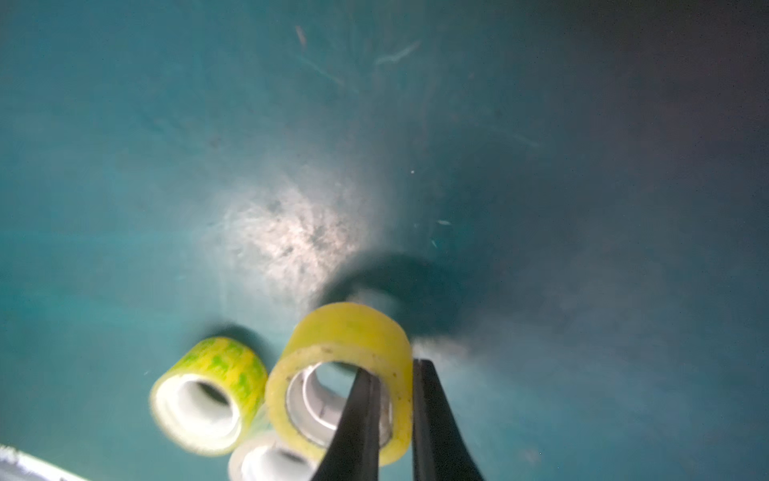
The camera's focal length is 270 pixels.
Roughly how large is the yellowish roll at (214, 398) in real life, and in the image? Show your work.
True size ≈ 3.8 cm
Edge pixels: (178, 362), (248, 432)
Apparent size = √((248 − 178)² + (432 − 362)²) = 99 px
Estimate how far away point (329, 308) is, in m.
0.088
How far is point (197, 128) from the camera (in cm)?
9.5
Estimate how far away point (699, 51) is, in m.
0.076
